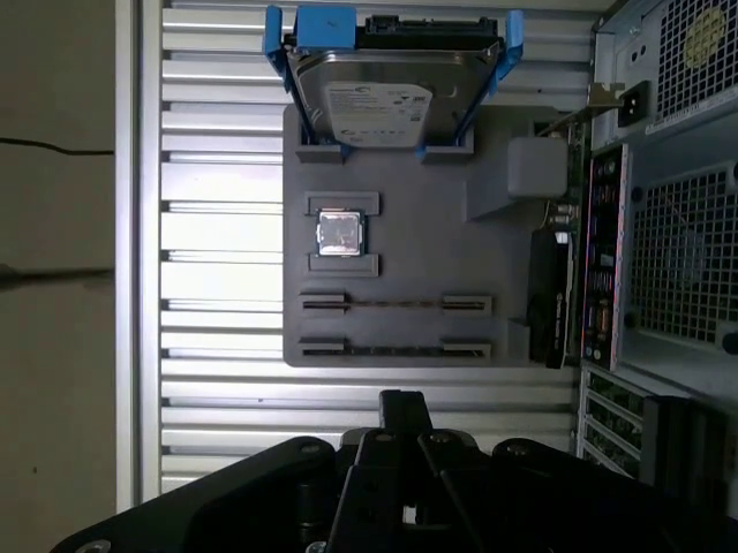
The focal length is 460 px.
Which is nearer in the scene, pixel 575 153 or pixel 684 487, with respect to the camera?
pixel 684 487

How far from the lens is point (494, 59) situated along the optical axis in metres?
0.213

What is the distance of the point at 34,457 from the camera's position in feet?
3.902

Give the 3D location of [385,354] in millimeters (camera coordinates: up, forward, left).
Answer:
(-57, 357, -12)

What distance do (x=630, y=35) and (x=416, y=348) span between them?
0.918ft

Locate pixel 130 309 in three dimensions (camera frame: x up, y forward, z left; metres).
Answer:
(-0.022, 0.361, 0.191)

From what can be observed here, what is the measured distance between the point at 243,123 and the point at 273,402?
22.4 centimetres

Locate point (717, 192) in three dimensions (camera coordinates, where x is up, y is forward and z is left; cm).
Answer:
(4.5, 22.8, -17.6)

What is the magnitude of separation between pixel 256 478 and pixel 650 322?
27.0 centimetres

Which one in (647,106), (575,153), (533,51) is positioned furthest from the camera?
(533,51)

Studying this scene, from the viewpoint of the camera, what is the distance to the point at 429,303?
35.7 cm

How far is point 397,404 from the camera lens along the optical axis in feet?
0.504

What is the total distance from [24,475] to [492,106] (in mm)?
1468

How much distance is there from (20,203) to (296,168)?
115.9cm

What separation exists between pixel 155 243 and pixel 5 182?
111.3 cm

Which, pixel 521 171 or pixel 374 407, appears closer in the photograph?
pixel 521 171

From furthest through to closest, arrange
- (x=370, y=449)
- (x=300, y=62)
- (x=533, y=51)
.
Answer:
1. (x=533, y=51)
2. (x=300, y=62)
3. (x=370, y=449)

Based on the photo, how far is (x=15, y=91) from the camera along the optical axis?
1140 mm

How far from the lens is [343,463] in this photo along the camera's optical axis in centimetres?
11.1

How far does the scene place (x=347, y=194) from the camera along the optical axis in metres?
0.344

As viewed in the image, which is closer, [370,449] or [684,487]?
[370,449]

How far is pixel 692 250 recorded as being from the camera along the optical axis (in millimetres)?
247

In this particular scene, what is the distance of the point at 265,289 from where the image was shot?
36.4 cm
